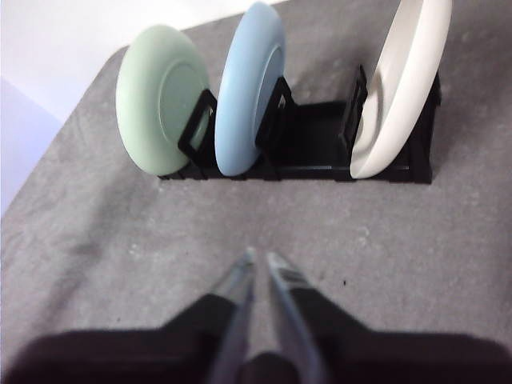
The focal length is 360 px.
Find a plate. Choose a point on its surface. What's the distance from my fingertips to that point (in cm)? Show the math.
Where the fingertips would meet: pixel (262, 260), depth ~ 13.4 cm
Plate: pixel (162, 79), depth ~ 43.8 cm
Forward = object depth - fingertip depth = 43.8 - 13.4 = 30.4 cm
Right of the fingertips ~ -12.1 cm
Down from the fingertips ~ -16.1 cm
Straight-line distance = sqrt(forward**2 + right**2 + down**2) = sqrt(30.4**2 + (-12.1)**2 + (-16.1)**2) = 36.5 cm
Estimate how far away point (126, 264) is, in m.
0.520
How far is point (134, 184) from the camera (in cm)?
61.5
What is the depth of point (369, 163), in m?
0.305
